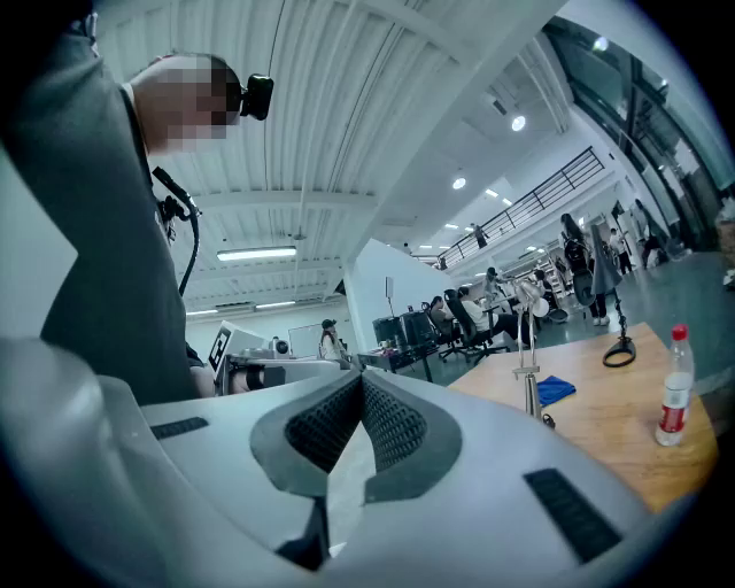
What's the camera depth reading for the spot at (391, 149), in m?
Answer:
1.55
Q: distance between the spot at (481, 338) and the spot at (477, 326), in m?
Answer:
0.18
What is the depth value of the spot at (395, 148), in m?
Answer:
1.55
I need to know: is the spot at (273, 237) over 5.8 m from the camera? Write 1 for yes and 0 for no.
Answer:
0
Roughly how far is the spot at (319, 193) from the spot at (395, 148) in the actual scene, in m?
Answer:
1.01
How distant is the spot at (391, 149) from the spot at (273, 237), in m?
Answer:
2.09
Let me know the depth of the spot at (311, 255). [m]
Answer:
3.41
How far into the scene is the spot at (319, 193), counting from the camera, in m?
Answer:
1.91
